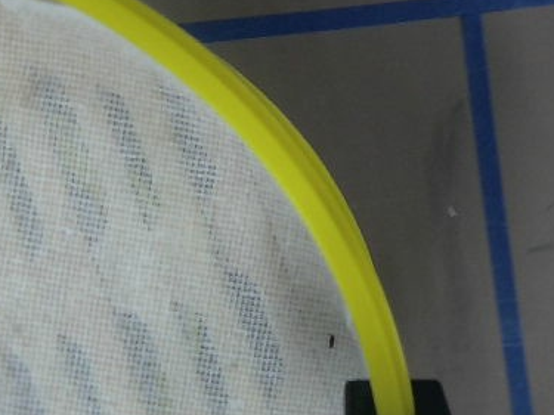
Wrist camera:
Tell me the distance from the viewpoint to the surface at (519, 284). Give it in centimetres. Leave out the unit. 31.3
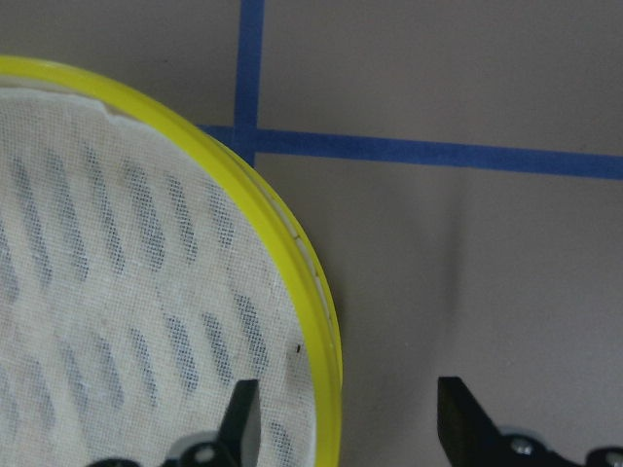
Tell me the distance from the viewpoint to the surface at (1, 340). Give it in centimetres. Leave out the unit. 17.5
